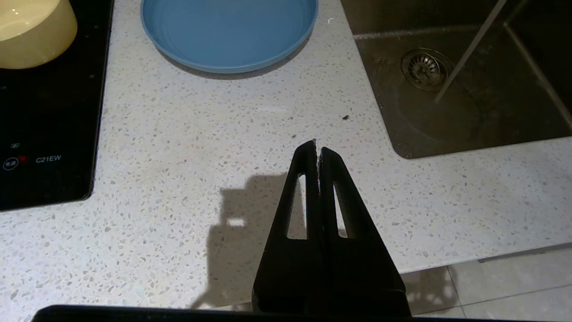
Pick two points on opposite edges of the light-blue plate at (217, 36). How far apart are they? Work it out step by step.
Physical span ≈ 16.6 cm
Endpoints: (149, 36), (307, 36)
Span in pixels = 307 − 149 = 158 px
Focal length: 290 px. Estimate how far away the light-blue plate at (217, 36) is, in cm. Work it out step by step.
Distance = focal length × physical span ÷ span in pixels = 290 × 16.6 ÷ 158 = 30.5 cm
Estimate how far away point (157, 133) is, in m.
0.278
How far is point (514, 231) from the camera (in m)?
0.253
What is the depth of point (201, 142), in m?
0.276
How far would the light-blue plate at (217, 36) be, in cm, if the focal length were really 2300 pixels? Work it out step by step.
Distance = focal length × physical span ÷ span in pixels = 2300 × 16.6 ÷ 158 = 241.6 cm
